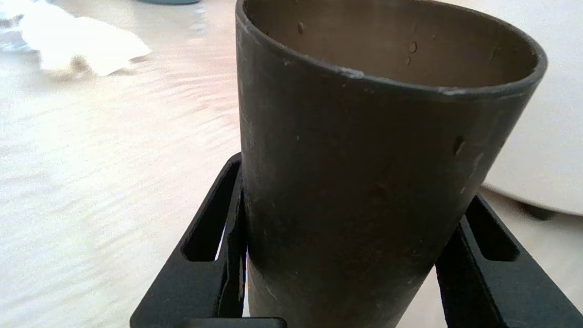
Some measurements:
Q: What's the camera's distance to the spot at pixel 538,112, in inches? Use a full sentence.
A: The camera depth at the spot at pixel 538,112 is 8.2 inches.
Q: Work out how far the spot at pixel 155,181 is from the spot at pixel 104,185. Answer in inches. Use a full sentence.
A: The spot at pixel 155,181 and the spot at pixel 104,185 sit about 1.2 inches from each other.
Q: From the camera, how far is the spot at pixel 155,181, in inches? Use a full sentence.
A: The range from the camera to the spot at pixel 155,181 is 9.1 inches.
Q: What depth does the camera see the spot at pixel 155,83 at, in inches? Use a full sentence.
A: The depth of the spot at pixel 155,83 is 14.0 inches.
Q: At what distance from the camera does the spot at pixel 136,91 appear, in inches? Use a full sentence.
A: From the viewpoint of this photo, the spot at pixel 136,91 is 13.2 inches away.
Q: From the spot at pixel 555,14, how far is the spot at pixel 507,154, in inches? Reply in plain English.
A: Straight-line distance, the spot at pixel 555,14 to the spot at pixel 507,154: 3.5 inches.
